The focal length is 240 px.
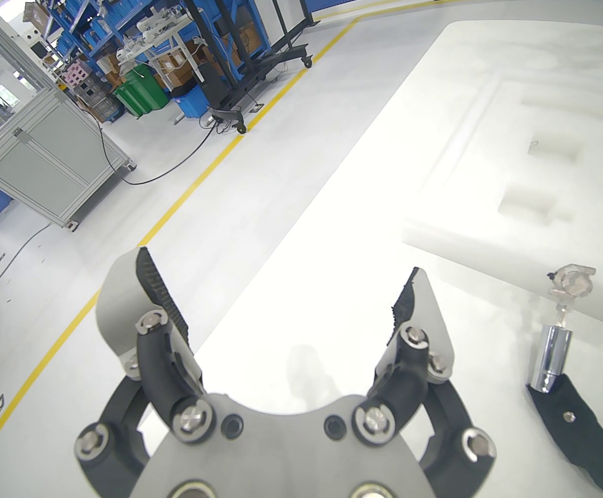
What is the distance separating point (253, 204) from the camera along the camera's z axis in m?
1.41

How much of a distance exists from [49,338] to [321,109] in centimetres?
243.2

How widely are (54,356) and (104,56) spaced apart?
15.834 ft

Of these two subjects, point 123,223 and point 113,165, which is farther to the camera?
point 113,165

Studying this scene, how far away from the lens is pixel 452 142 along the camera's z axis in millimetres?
299

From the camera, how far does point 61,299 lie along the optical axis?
1553 millimetres

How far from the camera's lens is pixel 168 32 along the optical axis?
181.9 cm

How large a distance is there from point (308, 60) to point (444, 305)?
2.67 metres

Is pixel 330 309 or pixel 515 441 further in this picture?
pixel 330 309

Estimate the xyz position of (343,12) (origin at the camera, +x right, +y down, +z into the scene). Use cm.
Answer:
(51.2, -281.8, 281.8)

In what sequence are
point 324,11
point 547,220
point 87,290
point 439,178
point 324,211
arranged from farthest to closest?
point 324,11 → point 87,290 → point 324,211 → point 439,178 → point 547,220

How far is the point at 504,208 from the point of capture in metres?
0.24

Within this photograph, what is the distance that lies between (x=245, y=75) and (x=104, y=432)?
110.77 inches

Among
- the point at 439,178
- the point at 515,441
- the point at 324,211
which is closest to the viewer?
the point at 515,441

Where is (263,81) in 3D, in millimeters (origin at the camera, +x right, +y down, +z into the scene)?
(-393, -1752, 2490)

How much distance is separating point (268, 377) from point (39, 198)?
2.85 metres

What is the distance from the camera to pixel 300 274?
296 mm

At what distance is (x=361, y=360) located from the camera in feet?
0.73

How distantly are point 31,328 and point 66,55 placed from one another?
19.714ft

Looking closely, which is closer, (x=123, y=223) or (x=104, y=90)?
(x=123, y=223)

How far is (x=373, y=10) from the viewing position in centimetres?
257.8

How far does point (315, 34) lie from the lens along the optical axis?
9.052 ft

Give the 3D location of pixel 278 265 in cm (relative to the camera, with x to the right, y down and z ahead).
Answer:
(-3.1, 2.1, 31.5)
